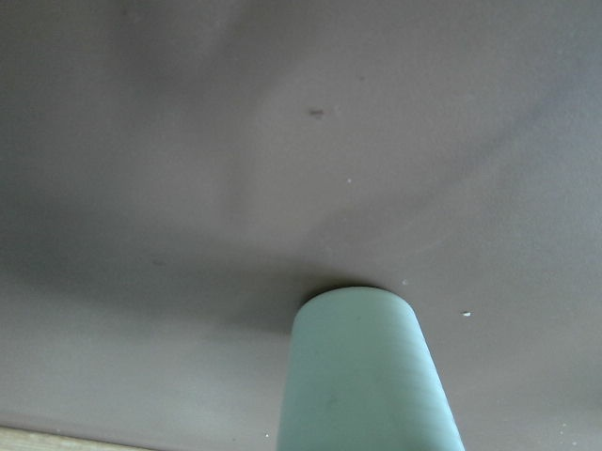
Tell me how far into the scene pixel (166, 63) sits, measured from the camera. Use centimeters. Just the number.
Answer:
11.7
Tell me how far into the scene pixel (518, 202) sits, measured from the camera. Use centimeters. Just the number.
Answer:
15.7
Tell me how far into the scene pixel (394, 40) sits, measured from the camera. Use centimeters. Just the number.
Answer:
11.3
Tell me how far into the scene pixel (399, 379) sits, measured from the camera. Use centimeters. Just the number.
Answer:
15.5
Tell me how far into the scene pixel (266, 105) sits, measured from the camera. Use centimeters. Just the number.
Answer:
12.6
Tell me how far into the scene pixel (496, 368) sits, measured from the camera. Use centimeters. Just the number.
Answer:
25.7
